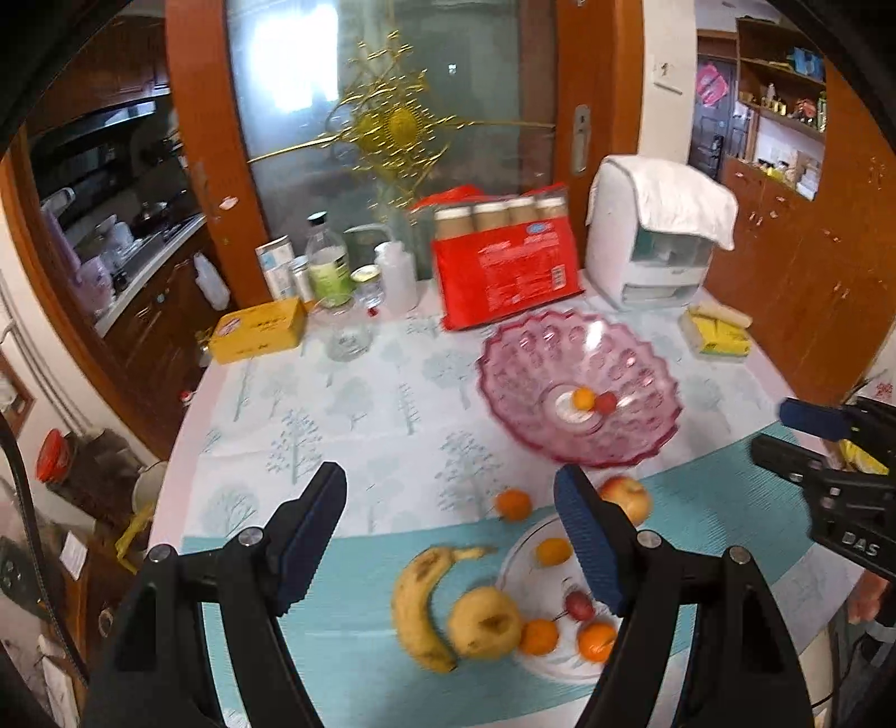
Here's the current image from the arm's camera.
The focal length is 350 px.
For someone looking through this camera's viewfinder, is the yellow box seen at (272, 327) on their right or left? Left
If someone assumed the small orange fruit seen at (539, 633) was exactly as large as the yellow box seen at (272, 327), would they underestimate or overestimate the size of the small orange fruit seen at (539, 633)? Overestimate
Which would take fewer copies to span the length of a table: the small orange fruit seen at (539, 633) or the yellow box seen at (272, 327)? The yellow box
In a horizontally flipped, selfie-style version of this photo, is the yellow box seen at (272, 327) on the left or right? Right
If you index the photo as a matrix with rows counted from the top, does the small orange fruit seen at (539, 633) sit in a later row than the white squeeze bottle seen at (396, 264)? Yes
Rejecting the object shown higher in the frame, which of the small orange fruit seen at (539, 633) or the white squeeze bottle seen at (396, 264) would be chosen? The small orange fruit
